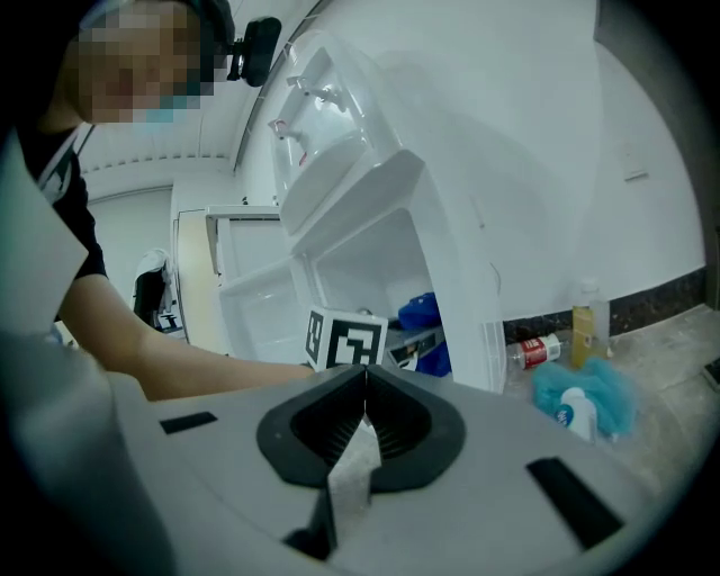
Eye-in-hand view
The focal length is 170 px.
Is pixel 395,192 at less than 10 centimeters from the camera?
no

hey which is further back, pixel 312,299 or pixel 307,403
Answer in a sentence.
Out of pixel 312,299 and pixel 307,403, the one further from the camera is pixel 312,299.

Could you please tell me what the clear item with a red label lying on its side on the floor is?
It is a plastic bottle.

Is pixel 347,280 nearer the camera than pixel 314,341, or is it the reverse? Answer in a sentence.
Depth-wise, of pixel 347,280 and pixel 314,341, the nearer is pixel 314,341.

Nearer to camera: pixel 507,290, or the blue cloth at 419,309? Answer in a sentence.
For pixel 507,290 versus the blue cloth at 419,309, closer to the camera is the blue cloth at 419,309.

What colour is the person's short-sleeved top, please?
Mostly black

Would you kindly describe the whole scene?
A wide-angle camera looks past a gripper towards white basins against a pale wall. A person with a blurred face leans in from the left, wearing a device on their head, with an arm reaching behind the gripper. Bottles and a crumpled blue-green item sit on the grey floor to the right.

